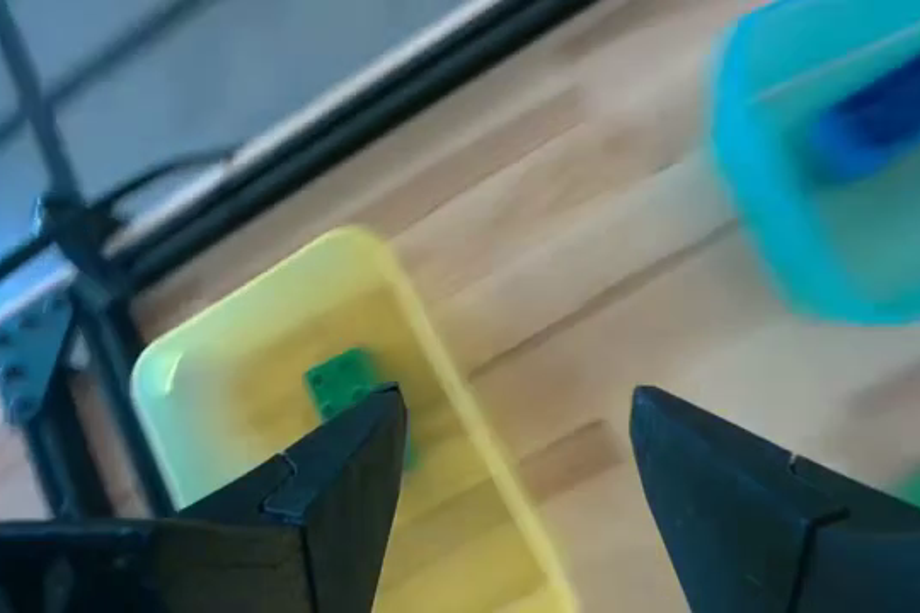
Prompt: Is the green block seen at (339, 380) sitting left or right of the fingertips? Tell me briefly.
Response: In this image, the green block seen at (339, 380) sits on the gripper's left.

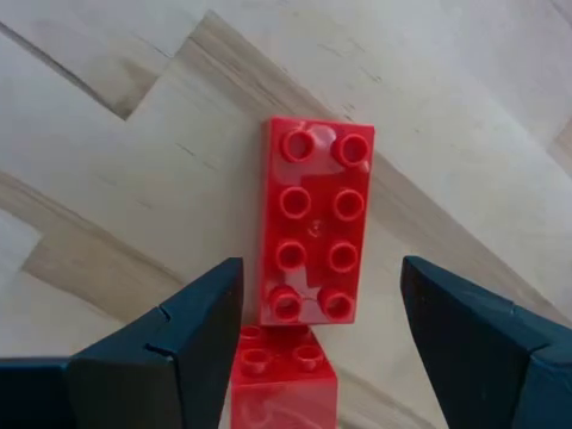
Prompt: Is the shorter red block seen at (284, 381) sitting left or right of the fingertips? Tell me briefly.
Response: In this image, the shorter red block seen at (284, 381) sits on the gripper's left.

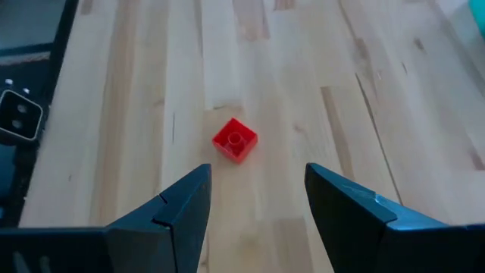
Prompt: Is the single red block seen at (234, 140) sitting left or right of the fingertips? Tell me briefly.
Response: In this image, the single red block seen at (234, 140) sits on the gripper's left.

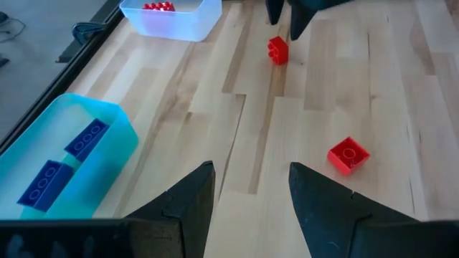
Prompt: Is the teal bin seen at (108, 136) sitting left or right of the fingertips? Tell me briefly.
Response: In this image, the teal bin seen at (108, 136) sits on the gripper's left.

